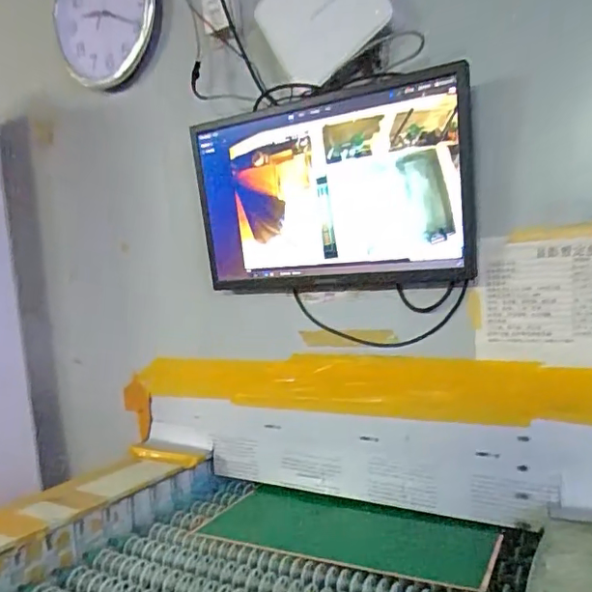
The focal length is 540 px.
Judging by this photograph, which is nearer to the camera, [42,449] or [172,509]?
[172,509]

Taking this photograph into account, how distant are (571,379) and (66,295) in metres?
1.03

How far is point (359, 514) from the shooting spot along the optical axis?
3.070ft

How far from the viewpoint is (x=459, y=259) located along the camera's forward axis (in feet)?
2.70

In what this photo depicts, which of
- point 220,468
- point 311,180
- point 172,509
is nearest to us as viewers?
point 311,180

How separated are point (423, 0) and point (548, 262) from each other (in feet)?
1.40

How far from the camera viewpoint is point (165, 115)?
41.07 inches

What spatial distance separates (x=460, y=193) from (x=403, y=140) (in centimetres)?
11.4

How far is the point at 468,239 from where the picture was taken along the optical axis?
81.2 cm

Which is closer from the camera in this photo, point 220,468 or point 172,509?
point 172,509

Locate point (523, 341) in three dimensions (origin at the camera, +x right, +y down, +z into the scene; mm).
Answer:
(347, 70, 810)

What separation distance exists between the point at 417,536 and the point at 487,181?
58.5 centimetres

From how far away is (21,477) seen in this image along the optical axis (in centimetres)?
120.2

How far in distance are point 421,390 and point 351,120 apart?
0.44 meters

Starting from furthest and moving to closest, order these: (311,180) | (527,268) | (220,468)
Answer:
(220,468)
(311,180)
(527,268)

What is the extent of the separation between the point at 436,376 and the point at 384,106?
41.7cm

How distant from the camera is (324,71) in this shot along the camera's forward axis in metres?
1.05

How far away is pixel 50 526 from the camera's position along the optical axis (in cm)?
83.5

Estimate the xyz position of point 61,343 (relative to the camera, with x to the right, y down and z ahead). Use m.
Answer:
(-0.533, 0.111, 1.251)

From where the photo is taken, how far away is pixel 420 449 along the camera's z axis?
0.90m

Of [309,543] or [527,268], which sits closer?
[527,268]

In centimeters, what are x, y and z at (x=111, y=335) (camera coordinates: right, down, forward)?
(-41.6, 9.3, 124.1)

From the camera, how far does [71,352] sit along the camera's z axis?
4.109 feet
